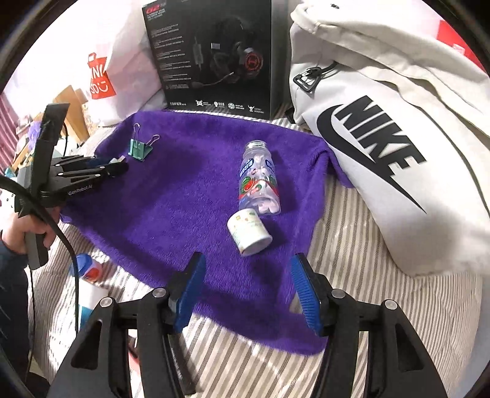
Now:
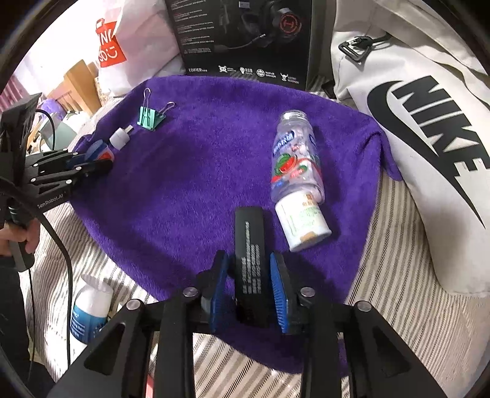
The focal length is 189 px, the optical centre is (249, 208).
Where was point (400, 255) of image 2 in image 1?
[355, 249]
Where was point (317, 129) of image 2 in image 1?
[277, 153]
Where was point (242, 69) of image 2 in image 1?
[215, 103]
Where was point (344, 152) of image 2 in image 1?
[298, 170]
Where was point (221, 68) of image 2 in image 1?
[198, 102]
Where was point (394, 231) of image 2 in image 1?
[348, 230]
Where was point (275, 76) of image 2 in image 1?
[244, 109]
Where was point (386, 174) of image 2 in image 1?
[339, 184]
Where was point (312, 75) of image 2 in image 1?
[276, 104]
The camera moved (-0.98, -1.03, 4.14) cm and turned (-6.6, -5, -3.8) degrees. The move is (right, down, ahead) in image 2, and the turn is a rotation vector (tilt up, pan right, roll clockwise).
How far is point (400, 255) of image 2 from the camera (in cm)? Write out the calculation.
In image 1: (355, 249)
Lens distortion: too large to triangulate
Depth by eye ~ 11.9 cm
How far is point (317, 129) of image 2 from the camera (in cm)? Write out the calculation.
In image 1: (277, 153)
Lens distortion: too large to triangulate
Depth by eye ~ 16.2 cm
